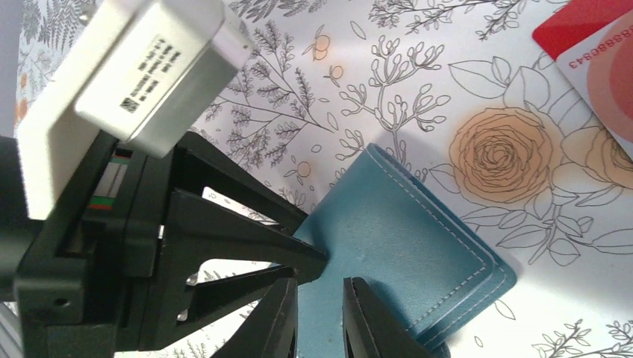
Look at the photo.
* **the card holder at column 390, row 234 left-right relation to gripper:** Right.
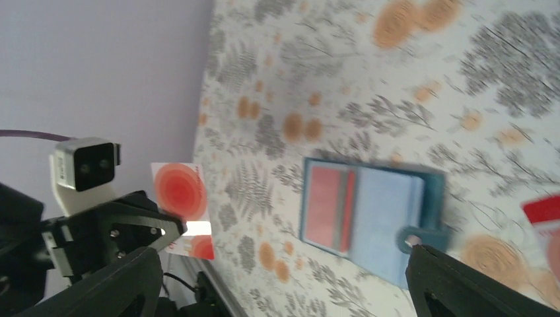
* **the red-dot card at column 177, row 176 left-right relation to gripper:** Left.
